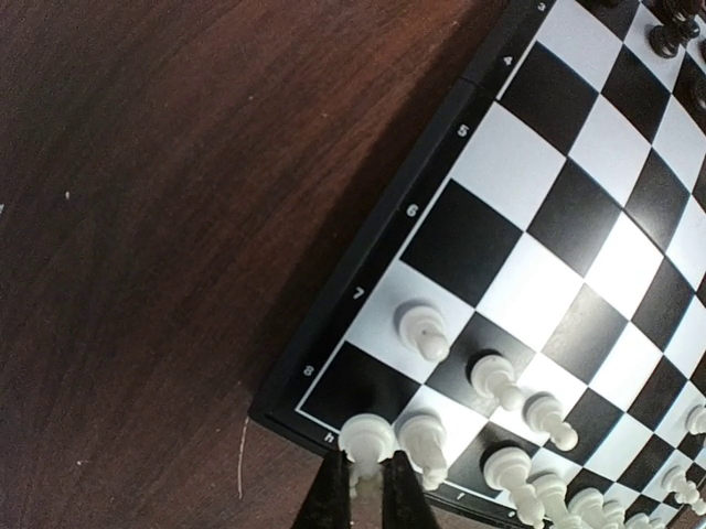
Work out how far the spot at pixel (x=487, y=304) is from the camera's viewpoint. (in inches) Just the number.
4.8
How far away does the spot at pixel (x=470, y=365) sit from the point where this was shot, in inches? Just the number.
4.9
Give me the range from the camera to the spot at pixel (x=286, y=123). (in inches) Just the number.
4.9
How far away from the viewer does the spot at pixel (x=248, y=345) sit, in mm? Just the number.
138
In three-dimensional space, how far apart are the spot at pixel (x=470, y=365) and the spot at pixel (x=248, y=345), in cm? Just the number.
8.3
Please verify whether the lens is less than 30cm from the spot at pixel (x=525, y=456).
yes
